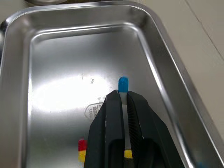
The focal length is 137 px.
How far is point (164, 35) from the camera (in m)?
0.189
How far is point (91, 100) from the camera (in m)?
0.161
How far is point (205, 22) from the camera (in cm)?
24.2
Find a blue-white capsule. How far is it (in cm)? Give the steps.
Location: (122, 84)
Edges: (123, 76), (123, 104)
Size in pixels = 104 − 76 = 28 px
Physical size ≈ 2.1 cm
Distance from the camera = focal length × physical size ÷ size in pixels = 137 × 2.1 ÷ 28 = 10.3 cm
